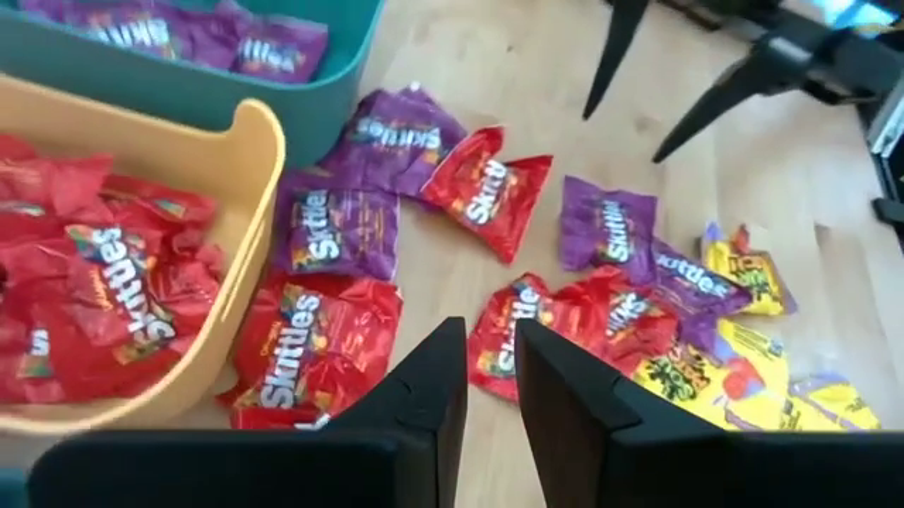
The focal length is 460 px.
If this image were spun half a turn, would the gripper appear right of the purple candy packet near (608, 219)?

yes

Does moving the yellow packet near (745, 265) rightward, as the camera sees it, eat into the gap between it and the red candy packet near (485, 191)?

no

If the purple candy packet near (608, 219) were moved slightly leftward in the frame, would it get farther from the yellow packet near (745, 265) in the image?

yes

